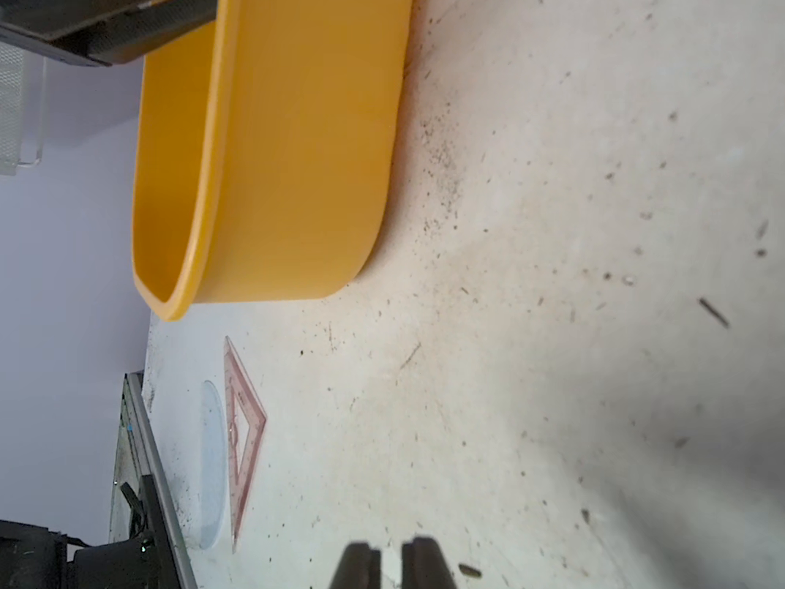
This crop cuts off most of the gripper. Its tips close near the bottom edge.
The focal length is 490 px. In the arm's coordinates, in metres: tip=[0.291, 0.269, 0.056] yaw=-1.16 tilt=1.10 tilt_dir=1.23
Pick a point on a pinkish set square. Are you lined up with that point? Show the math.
Pinkish set square: pixel (243, 433)
Where the gripper would land if lowered straight down: (534, 533)
Gap right in the picture ≈ -0.209 m
Gap up in the picture ≈ 0.008 m
Picture right, in the arm's axes = (cos(yaw), sin(yaw)) = (cos(-1.16), sin(-1.16)) = (0.399, -0.917)
Picture up, in the arm's axes = (-sin(yaw), cos(yaw)) = (0.917, 0.399)
Move = gap right × picture right + gap up × picture up = -0.209 × (0.399, -0.917) + 0.008 × (0.917, 0.399) = (-0.076, 0.195) m
New position = tip + move = (0.291, 0.269) + (-0.076, 0.195) = (0.215, 0.464) m
Distance to move = √((-0.076)² + 0.195²) = 0.209 m
Lined up (within 0.02 m)? 0.209 ≥ 0.02, so no
